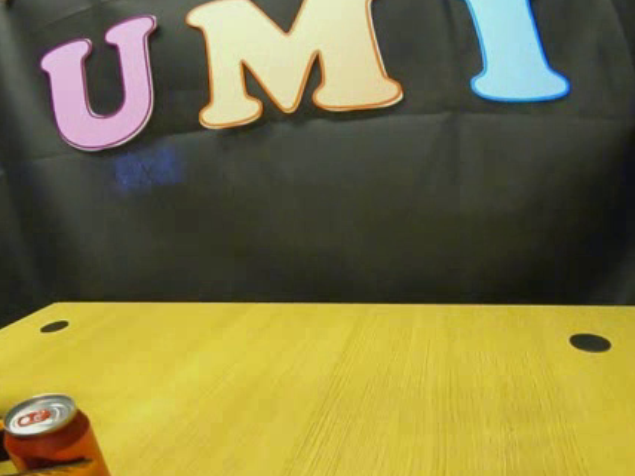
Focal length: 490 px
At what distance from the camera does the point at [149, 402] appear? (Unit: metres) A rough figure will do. 0.49 metres
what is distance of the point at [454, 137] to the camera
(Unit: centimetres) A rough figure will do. 78 centimetres
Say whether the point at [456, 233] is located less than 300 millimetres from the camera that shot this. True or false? false
